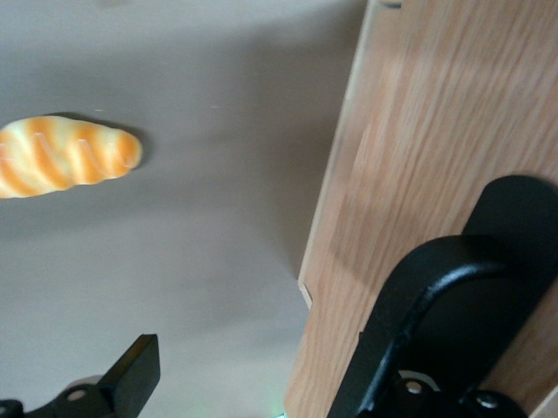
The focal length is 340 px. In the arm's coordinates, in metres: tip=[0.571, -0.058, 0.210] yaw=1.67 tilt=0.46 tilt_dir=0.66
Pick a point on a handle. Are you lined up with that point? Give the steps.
Handle: at (427, 297)
Where the gripper would land: (213, 160)
Offset right in the picture ≈ 0.037 m
Offset up in the picture ≈ 0.064 m, after correcting for the viewing angle (in raw pixels, the point is below the landing spot)
Picture right, in the arm's axes = (cos(yaw), sin(yaw)) = (cos(1.67), sin(1.67)) = (-0.099, 0.995)
Picture up, in the arm's axes = (-sin(yaw), cos(yaw)) = (-0.995, -0.099)
Move = offset right * picture right + offset up * picture up = 0.037 * (-0.099, 0.995) + 0.064 * (-0.995, -0.099) = (-0.067, 0.030) m
Target = tip + move = (0.571, -0.058) + (-0.067, 0.030) = (0.504, -0.028) m
Length of the move = sqrt((-0.067)^2 + 0.030^2) = 0.073 m
Lined up (within 0.02 m)? 0.073 >= 0.02, so no
